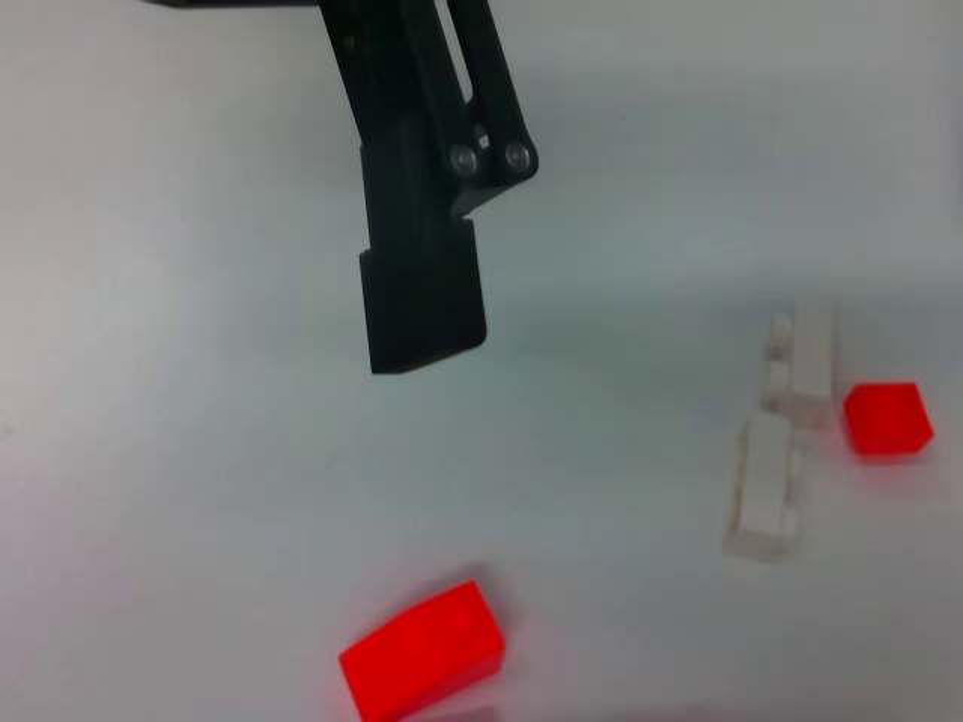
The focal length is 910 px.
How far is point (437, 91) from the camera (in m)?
0.142
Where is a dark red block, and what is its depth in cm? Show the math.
Location: (888, 420)
Opposite edges: (887, 384), (890, 456)
Size in the image = sqrt((890 - 887)**2 + (456 - 384)**2) = 72 px
Actual size ~ 1.8 cm
Distance = focal length * actual size / size in the image = 910 * 1.8 / 72 = 22.8 cm
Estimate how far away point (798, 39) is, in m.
0.313
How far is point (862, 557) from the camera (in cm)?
21.2
